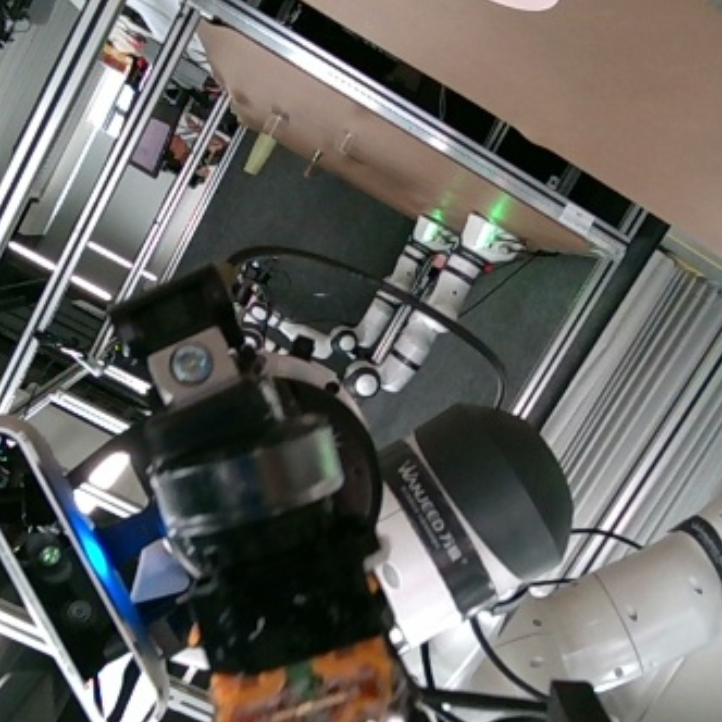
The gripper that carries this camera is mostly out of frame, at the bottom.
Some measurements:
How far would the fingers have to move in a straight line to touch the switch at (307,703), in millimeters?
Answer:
8
